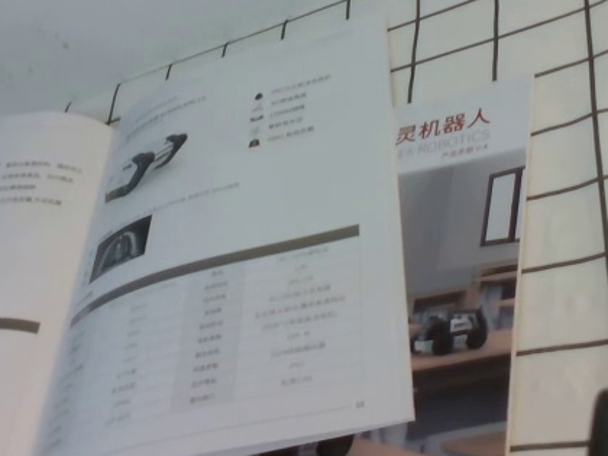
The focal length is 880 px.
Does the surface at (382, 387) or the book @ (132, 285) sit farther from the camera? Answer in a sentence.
Checking the surface at (382, 387) against the book @ (132, 285), the farther from the camera turns out to be the book @ (132, 285).
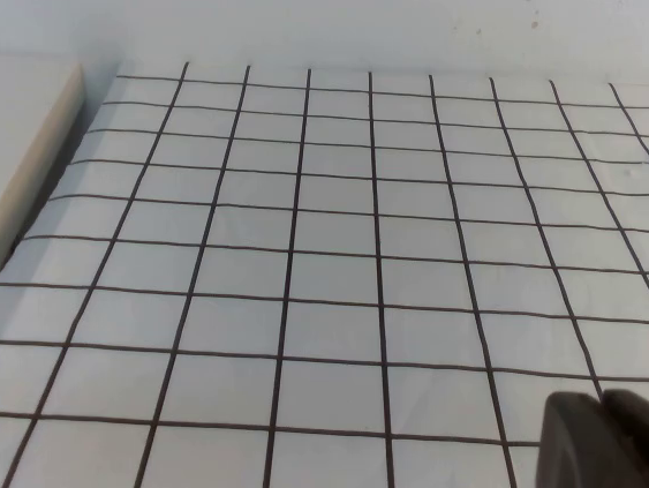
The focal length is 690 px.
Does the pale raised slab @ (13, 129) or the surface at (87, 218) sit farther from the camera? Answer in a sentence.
Checking the pale raised slab @ (13, 129) against the surface at (87, 218), the farther from the camera turns out to be the pale raised slab @ (13, 129).
